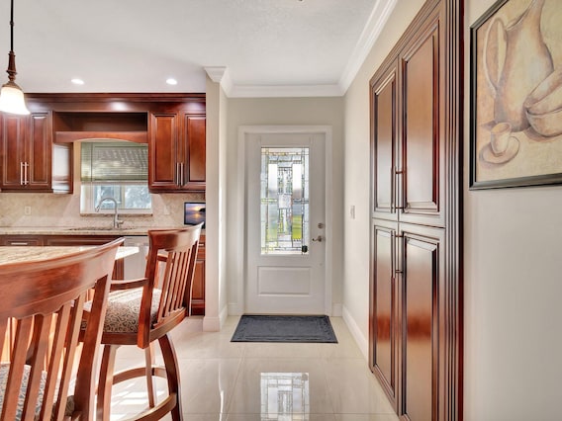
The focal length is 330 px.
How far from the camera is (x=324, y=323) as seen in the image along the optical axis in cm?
351

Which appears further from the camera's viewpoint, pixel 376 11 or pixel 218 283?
pixel 218 283

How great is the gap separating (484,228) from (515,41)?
1.94ft

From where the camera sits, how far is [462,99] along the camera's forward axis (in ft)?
4.17

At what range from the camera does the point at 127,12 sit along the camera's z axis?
2292 mm

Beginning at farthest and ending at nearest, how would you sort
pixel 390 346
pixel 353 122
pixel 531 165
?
1. pixel 353 122
2. pixel 390 346
3. pixel 531 165

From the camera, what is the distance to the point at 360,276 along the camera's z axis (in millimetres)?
2914

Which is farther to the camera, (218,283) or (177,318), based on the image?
(218,283)

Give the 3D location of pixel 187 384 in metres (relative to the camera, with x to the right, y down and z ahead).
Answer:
(-0.64, 1.20, 2.30)

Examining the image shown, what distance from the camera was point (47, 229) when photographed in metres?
3.76

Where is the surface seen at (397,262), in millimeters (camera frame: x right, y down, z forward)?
(676, 302, 1928)

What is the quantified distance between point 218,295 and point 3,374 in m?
2.34

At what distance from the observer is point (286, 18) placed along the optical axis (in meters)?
2.37

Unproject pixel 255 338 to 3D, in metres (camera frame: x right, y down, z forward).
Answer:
(-0.23, 1.19, 3.11)

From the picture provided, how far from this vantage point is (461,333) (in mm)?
1283

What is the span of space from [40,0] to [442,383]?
10.3ft

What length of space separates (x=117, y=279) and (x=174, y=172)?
1287 millimetres

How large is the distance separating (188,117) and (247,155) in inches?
31.2

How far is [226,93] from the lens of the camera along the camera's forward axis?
364cm

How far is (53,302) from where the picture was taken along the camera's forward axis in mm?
686

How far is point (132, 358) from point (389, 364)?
6.50 feet

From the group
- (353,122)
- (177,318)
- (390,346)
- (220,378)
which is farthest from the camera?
(353,122)
